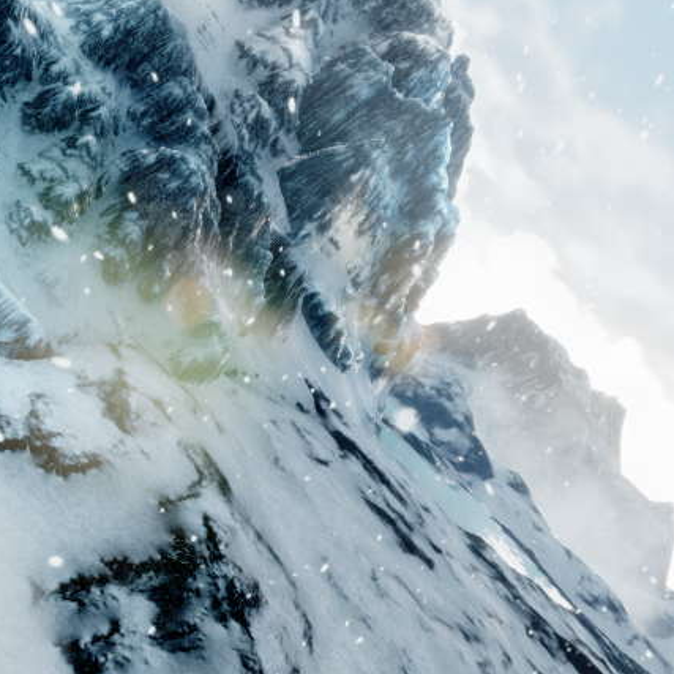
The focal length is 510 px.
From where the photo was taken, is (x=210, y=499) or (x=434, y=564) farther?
(x=434, y=564)

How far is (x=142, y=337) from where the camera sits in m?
9.16

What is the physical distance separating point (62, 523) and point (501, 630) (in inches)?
526

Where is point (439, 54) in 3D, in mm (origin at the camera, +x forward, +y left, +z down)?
(29454, -5974, -16655)

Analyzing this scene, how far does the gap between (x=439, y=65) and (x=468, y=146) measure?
53.3 ft

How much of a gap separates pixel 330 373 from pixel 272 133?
11113 mm

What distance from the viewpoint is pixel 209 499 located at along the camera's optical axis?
6.71 m

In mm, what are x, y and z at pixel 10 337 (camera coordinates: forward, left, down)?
(6012, 3985, -9)

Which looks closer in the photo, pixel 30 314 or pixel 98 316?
pixel 30 314

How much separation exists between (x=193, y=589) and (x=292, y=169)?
20183mm

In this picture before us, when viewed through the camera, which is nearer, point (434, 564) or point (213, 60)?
point (434, 564)

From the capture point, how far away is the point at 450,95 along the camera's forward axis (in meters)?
40.1

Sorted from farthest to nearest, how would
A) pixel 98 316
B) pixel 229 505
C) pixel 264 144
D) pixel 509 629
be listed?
pixel 264 144
pixel 509 629
pixel 98 316
pixel 229 505

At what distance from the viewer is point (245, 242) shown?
13177mm

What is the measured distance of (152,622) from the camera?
4652 millimetres

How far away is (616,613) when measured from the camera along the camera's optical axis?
44014 millimetres

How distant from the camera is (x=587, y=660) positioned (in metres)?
16.8

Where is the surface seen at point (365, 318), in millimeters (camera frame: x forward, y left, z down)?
(26516, -1434, -1039)

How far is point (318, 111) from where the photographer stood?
2498 cm

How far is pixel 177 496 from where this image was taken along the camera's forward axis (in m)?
6.31

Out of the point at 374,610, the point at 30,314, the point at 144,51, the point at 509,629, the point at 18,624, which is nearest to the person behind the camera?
the point at 18,624

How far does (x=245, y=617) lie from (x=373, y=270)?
22.0 meters

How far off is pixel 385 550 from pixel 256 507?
16.3 feet
